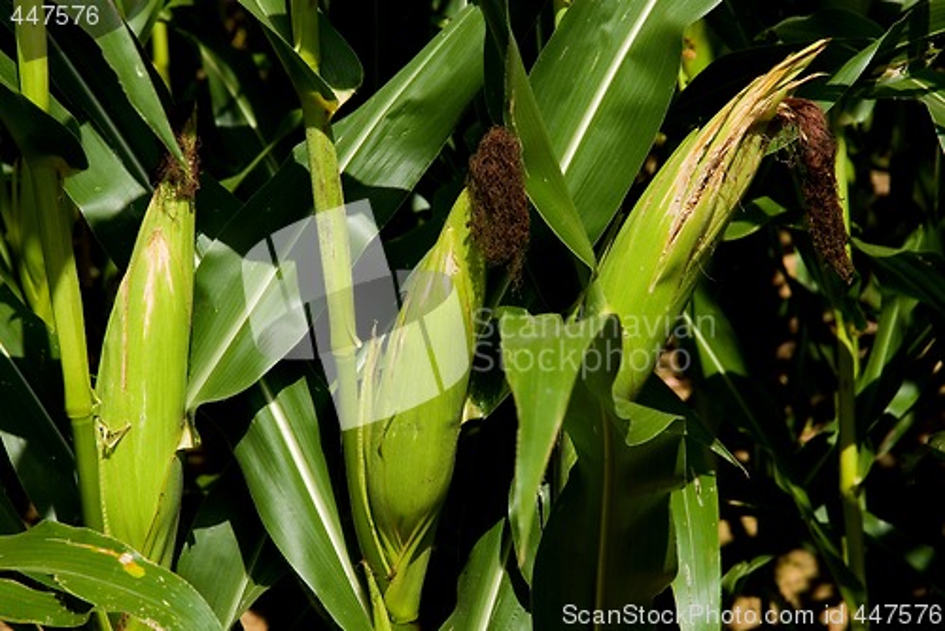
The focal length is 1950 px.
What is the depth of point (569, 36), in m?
1.256
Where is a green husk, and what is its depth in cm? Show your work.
Location: (150, 375)
Endpoints: (135, 545), (191, 136)
Size in the image = √((191 − 135)² + (545 − 136)²) = 413 px
Actual size ≈ 25.0 cm
Depth = focal length × actual size ÷ size in the image = 1950 × 25.0 ÷ 413 = 118.0 cm
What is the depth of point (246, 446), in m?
1.282
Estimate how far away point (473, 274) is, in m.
1.169
